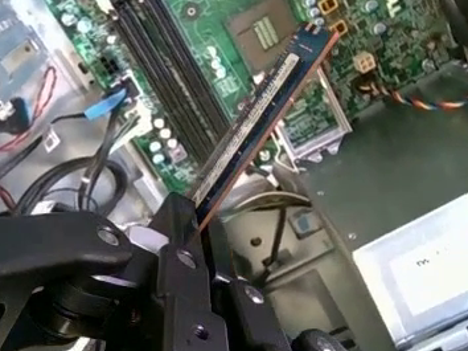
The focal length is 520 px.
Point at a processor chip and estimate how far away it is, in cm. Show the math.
Position in the image: (262, 31)
Edges: (238, 50), (292, 15)
Size in the image = √((292 − 238)² + (50 − 15)²) = 64 px
True size ≈ 4.3 cm
Distance from the camera = focal length × true size ÷ size in the image = 520 × 4.3 ÷ 64 = 34.9 cm
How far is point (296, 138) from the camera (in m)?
0.393
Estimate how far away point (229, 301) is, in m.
0.118
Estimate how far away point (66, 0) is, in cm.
34.5
